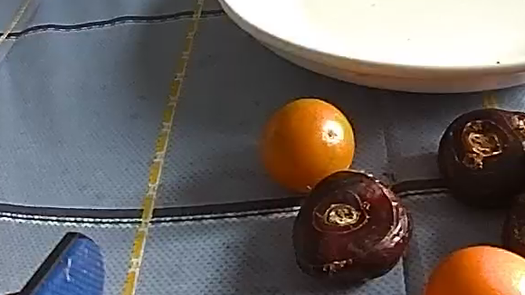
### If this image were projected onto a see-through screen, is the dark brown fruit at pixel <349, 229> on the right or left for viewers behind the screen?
left

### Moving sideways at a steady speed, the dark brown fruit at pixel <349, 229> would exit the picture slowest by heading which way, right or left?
left

